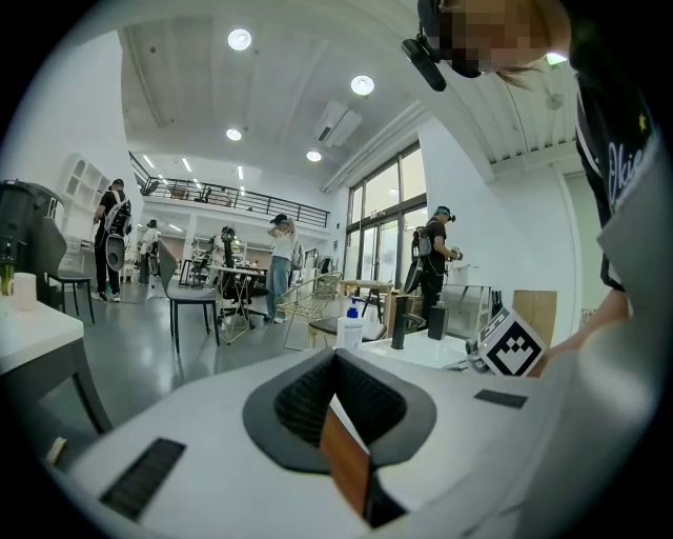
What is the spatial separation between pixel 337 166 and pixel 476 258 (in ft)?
19.259

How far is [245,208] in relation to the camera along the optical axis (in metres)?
5.255

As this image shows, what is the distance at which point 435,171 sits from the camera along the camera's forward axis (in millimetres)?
2528

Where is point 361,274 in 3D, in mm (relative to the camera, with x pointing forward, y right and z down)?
(4843, 854, 266)

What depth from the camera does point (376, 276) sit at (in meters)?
4.256

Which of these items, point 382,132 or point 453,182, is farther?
point 382,132

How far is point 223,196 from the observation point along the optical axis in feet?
15.674

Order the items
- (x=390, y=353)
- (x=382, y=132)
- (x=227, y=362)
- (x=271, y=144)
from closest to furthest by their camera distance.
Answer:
(x=390, y=353)
(x=227, y=362)
(x=382, y=132)
(x=271, y=144)

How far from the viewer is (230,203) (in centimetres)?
501.5

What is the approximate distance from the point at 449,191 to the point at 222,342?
3837 mm

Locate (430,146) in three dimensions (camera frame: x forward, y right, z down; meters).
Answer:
(2.581, 2.061, -2.528)

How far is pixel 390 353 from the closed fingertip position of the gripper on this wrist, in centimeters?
42.5

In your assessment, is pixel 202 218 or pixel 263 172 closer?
pixel 202 218

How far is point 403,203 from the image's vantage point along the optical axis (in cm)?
349.4

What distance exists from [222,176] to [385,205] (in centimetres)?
646.3

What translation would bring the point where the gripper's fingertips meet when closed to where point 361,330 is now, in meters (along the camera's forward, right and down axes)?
(0.288, 0.065, 0.117)

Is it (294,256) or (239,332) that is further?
(294,256)

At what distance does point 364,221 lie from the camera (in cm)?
480.4

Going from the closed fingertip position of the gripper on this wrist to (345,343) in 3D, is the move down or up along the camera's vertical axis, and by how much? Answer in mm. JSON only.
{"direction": "down", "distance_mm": 146}

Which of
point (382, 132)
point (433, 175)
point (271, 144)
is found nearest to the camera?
point (433, 175)

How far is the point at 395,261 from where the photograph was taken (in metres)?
3.696

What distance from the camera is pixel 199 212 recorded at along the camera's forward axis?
4.088 metres

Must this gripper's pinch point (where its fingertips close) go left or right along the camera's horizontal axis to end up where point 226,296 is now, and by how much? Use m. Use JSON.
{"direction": "left", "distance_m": 1.192}

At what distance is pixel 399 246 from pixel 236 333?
141.81 inches

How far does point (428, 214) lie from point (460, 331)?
6.957 feet

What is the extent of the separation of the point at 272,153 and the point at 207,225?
355.0 cm

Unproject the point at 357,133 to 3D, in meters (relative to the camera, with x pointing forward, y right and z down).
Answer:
(4.046, 0.727, -4.119)
